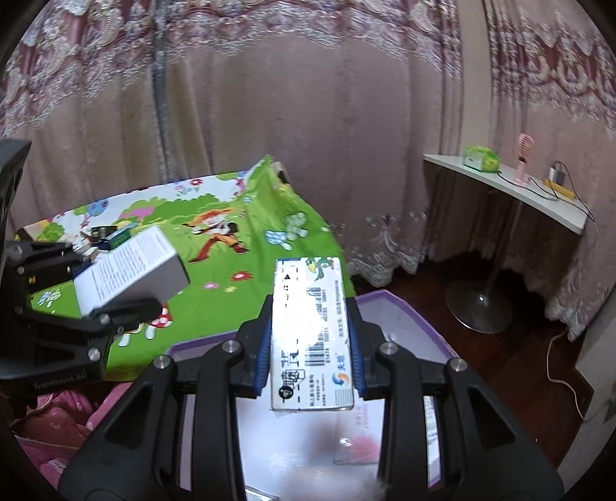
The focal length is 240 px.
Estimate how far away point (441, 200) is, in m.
1.021
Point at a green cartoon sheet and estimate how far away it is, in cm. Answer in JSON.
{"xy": [230, 227], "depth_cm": 52.1}
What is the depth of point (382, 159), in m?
0.794
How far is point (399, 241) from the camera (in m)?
1.025
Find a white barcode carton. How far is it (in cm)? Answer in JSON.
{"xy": [311, 371], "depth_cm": 8.1}
